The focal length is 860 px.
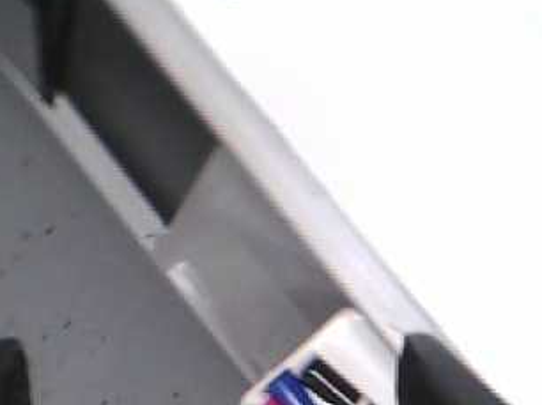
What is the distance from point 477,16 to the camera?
277 mm

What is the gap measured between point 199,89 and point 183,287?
408mm

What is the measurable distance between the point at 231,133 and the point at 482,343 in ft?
0.38

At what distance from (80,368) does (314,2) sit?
2.855ft

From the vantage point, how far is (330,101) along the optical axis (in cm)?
30.7

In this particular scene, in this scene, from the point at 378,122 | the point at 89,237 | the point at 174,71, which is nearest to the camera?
the point at 378,122

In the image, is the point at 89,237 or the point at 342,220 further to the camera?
the point at 89,237

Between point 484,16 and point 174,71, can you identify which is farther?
point 174,71

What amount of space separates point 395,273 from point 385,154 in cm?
4.4

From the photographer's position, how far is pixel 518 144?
0.28 m

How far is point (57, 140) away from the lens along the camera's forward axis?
114.3 centimetres

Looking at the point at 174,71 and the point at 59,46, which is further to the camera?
the point at 59,46

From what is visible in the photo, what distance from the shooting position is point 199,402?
1108 mm

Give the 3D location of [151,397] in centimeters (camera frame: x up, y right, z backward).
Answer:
(-24.4, -15.1, -109.6)

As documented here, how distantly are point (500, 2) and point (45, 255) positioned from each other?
3.005 ft

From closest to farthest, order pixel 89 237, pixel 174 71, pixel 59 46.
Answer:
pixel 174 71
pixel 59 46
pixel 89 237

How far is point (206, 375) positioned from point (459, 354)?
2.738ft

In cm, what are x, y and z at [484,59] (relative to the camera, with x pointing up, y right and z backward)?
(4.6, 6.8, -28.0)

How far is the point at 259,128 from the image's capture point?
32.0 centimetres

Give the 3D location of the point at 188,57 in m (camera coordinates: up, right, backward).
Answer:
(0.055, -0.031, -0.322)

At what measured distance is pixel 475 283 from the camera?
11.98 inches

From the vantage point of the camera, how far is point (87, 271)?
1.11 m

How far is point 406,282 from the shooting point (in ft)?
1.03
